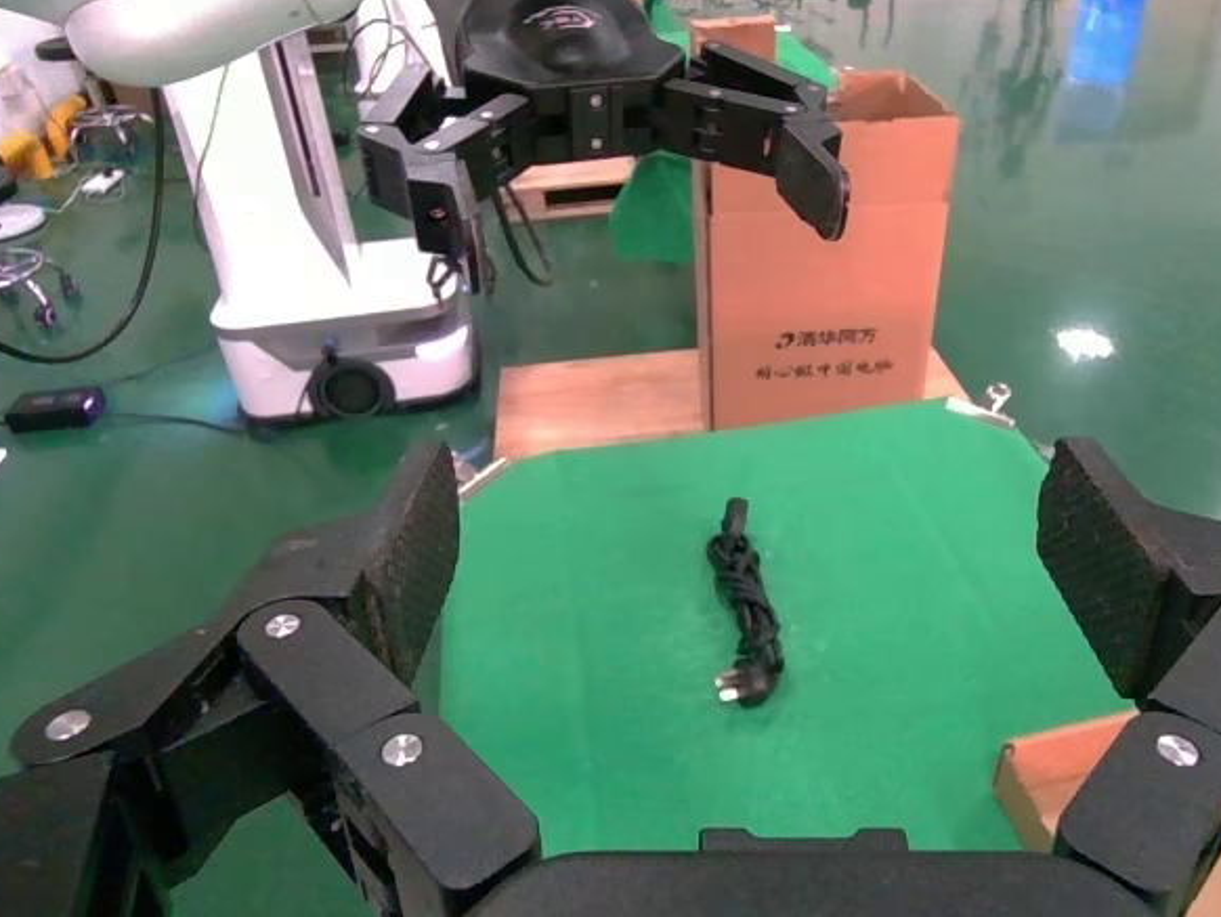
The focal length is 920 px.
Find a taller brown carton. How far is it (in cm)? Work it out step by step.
Pixel: (823, 307)
Edge pixels: (705, 250), (943, 250)
Size in pixels = 943 - 705 = 238 px
True size ≈ 37.4 cm
Distance from the camera = focal length · true size / size in pixels = 920 · 37.4 / 238 = 144.6 cm
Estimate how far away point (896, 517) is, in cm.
84.5
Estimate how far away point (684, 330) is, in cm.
242.3
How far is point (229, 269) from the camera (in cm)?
197.8
